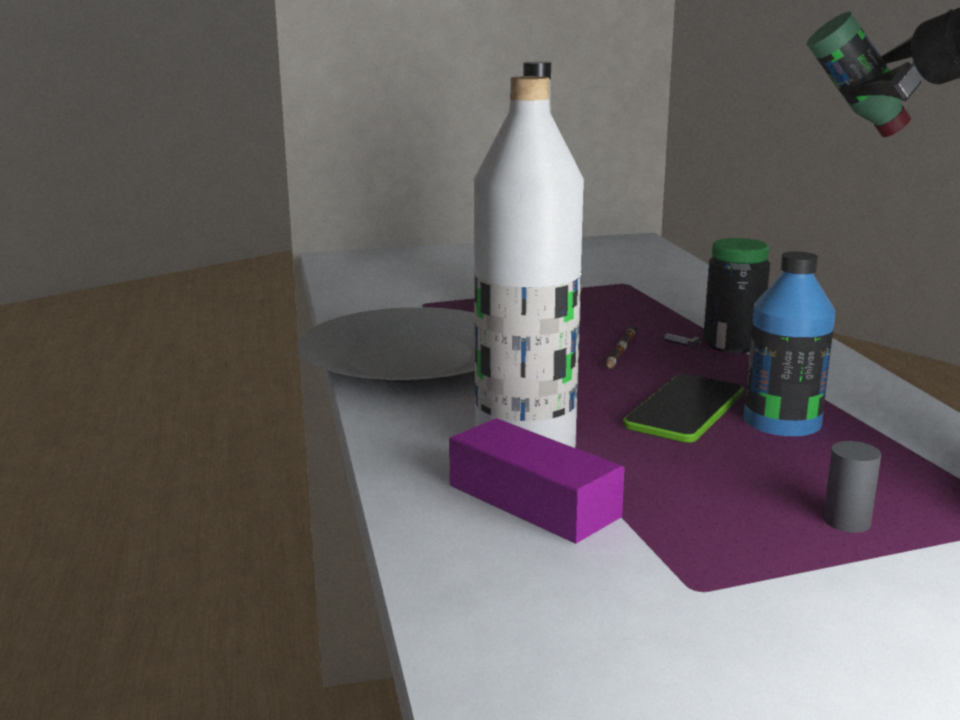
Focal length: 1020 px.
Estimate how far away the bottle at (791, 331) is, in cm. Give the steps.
Real size ≈ 16.2 cm
Edge pixels: (779, 434), (801, 252)
Size in the image = √((801 − 779)² + (434 − 252)²) = 183 px
Distance = focal length × real size / size in the image = 1020 × 16.2 / 183 = 90.3 cm
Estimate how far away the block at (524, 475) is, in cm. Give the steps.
Real size ≈ 14.4 cm
Edge pixels: (449, 447), (621, 513)
Size in the image = √((621 − 449)² + (513 − 447)²) = 184 px
Distance = focal length × real size / size in the image = 1020 × 14.4 / 184 = 79.8 cm
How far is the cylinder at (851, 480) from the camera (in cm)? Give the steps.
Real size ≈ 6.6 cm
Edge pixels: (845, 531), (857, 442)
Size in the image = √((857 − 845)² + (531 − 442)²) = 90 px
Distance = focal length × real size / size in the image = 1020 × 6.6 / 90 = 74.8 cm
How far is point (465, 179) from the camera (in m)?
1.56
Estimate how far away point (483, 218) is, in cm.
80.5
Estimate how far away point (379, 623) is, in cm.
179.2
